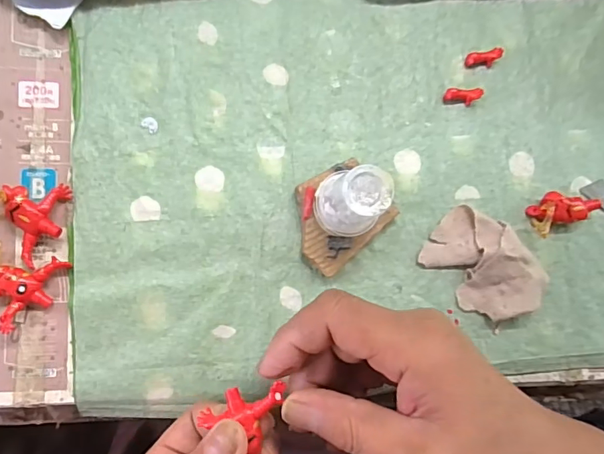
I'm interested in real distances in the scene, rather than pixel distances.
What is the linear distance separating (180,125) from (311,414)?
18.4cm

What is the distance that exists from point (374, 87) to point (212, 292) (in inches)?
6.58

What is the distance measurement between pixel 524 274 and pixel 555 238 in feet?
0.15

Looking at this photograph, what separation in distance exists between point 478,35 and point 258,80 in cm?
15.0

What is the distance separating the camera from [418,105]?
1.057 feet

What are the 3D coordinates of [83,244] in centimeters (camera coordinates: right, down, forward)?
(-12.9, 1.1, 26.4)

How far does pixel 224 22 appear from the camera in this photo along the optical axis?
0.30m

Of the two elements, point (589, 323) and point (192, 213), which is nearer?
point (192, 213)

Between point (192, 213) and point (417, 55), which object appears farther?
point (417, 55)

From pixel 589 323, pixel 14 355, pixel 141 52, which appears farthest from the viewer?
pixel 589 323

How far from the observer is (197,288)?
0.27 metres

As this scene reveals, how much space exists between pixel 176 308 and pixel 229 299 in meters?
0.03

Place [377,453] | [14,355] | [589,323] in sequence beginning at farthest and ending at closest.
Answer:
[589,323], [14,355], [377,453]

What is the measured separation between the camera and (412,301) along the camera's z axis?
0.30 metres

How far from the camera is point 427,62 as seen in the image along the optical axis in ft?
1.08

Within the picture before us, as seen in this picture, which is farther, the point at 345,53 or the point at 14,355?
the point at 345,53

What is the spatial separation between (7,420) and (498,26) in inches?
15.74

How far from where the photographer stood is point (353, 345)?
0.667 feet

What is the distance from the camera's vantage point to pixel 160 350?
0.864ft

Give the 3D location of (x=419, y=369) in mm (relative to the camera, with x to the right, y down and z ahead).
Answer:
(47, 59, 195)

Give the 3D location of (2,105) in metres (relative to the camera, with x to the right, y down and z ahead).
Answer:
(-0.179, -0.072, 0.268)

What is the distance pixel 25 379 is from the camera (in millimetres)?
247

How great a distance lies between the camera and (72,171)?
269mm
